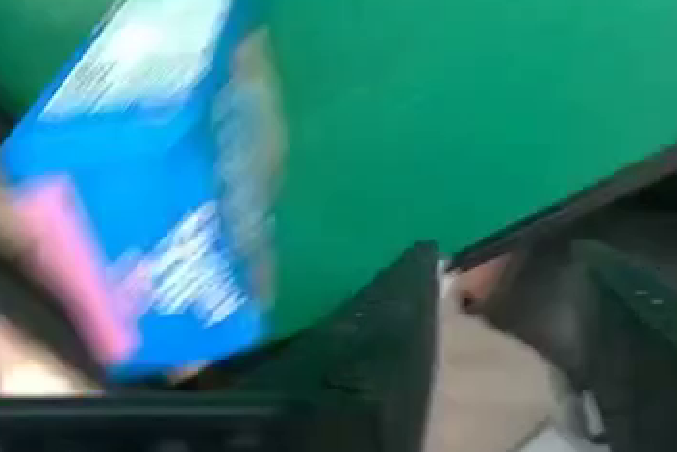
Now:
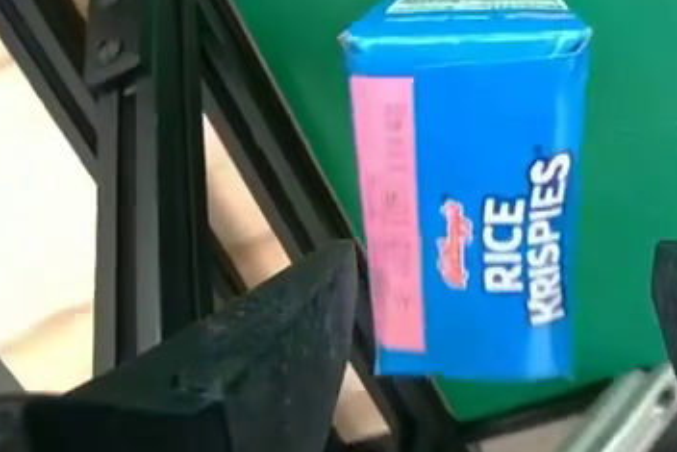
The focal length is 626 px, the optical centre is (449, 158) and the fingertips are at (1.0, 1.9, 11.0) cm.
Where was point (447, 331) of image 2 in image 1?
[160, 338]
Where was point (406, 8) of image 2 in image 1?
[61, 105]
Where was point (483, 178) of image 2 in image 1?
[149, 229]
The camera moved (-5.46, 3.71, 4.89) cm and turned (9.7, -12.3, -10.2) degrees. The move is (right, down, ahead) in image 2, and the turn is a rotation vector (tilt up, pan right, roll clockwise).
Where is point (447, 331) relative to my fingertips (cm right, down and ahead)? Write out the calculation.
Match in image 1: (160, 338)
Lens distortion: small
Corrected for the turn = (160, 338) rotated by (-9.7, 12.3, 10.2) degrees = (264, 397)
Parallax in x = 264 - 447 = -183 px
Pixels from centre = 264 - 449 = -185 px
Depth = (focal length × move right - pixels from centre × move ahead) / parallax = (626 × (-5.46) - (-185) × 4.89) / (-183) = (-3417.96 - (-904.65)) / (-183) = -2513.31 / (-183) = 13.7 cm
Right of the camera = (x - centre x) × depth / focal length = (447 - 449) × 13.7 / 626 = 0.0 cm
Down from the camera = (y - centre y) × depth / focal length = (331 - 158) × 13.7 / 626 = 3.8 cm
From the fingertips = (right, down, depth) - fingertips = (0.0, 3.8, 13.7) - (1.0, 1.9, 11.0) = (-1.0, 1.9, 2.7) cm
Between the fingers? no
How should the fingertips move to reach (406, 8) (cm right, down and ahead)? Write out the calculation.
Match in image 1: (61, 105)
Lens distortion: small
Corrected for the turn = (61, 105) rotated by (-9.7, 12.3, 10.2) degrees = (234, 161)
Parallax in x = 234 - 406 = -172 px
Pixels from centre = 234 - 449 = -215 px
Depth = (focal length × move right - pixels from centre × move ahead) / parallax = (626 × (-5.46) - (-215) × 4.89) / (-172) = (-3417.96 - (-1051.35)) / (-172) = -2366.61 / (-172) = 13.8 cm
Right of the camera = (x - centre x) × depth / focal length = (406 - 449) × 13.8 / 626 = -0.9 cm
Down from the camera = (y - centre y) × depth / focal length = (8 - 158) × 13.8 / 626 = -3.3 cm
From the fingertips = (right, down, depth) - fingertips = (-0.9, -3.3, 13.8) - (1.0, 1.9, 11.0) = (-1.9, -5.2, 2.8) cm
Between the fingers? no
